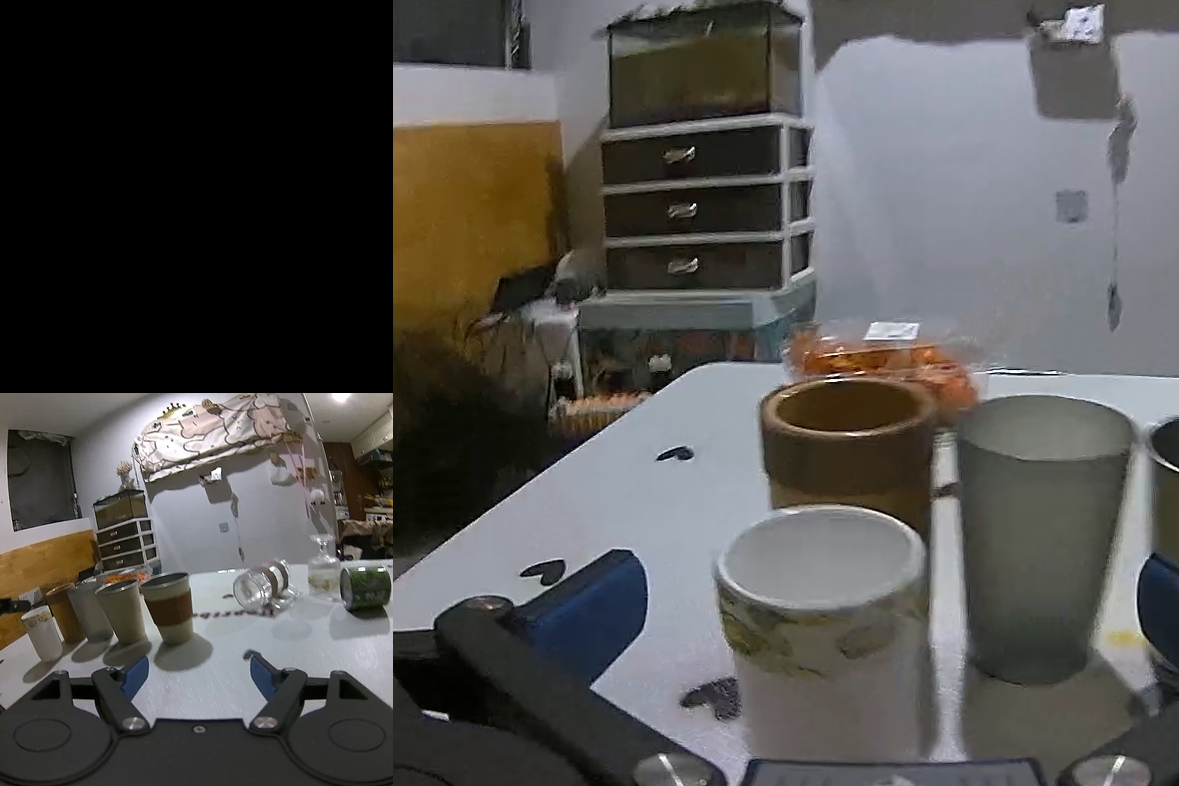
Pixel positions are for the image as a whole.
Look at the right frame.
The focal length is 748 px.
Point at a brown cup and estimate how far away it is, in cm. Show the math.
Pixel: (847, 455)
Edge pixels: (761, 444), (930, 459)
Size in the image = sqrt((930 - 761)**2 + (459 - 444)**2) = 170 px
Actual size ~ 6.7 cm
Depth = focal length * actual size / size in the image = 748 * 6.7 / 170 = 29.5 cm
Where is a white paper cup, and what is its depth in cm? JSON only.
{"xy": [820, 615], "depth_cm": 20.0}
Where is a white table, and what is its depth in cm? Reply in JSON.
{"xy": [652, 514], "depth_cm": 47.0}
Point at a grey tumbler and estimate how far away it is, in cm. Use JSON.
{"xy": [1037, 532], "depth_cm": 28.1}
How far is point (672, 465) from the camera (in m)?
0.548
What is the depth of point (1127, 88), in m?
1.191
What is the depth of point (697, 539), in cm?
44.2
